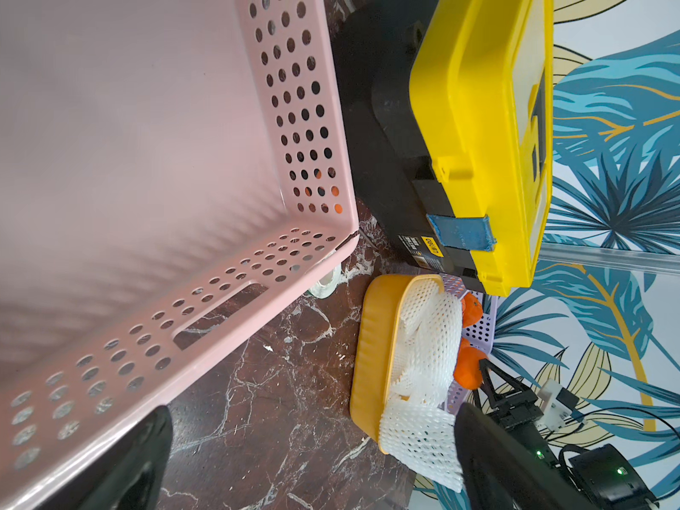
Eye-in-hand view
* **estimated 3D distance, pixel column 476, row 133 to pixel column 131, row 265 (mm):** 256
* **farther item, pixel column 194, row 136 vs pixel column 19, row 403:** pixel column 194, row 136
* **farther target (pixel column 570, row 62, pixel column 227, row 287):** pixel column 570, row 62
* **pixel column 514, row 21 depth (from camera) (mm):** 181
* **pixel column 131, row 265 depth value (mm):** 185
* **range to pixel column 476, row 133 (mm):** 210
